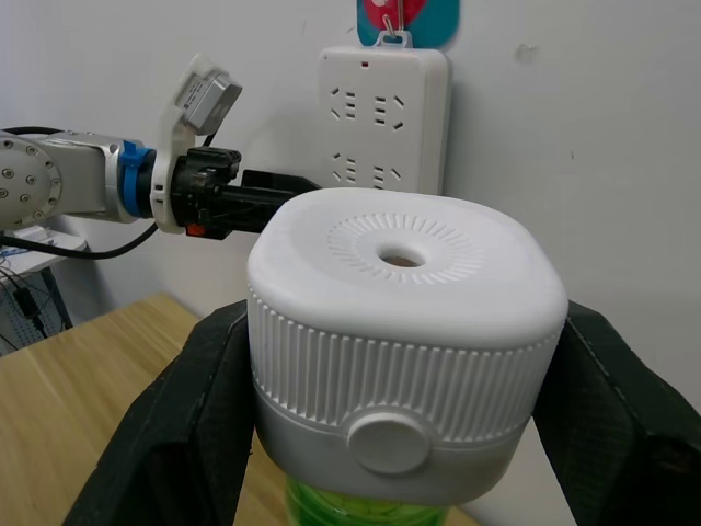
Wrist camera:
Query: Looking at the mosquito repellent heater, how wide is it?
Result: 5.0 cm
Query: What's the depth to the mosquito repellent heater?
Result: 6.2 cm
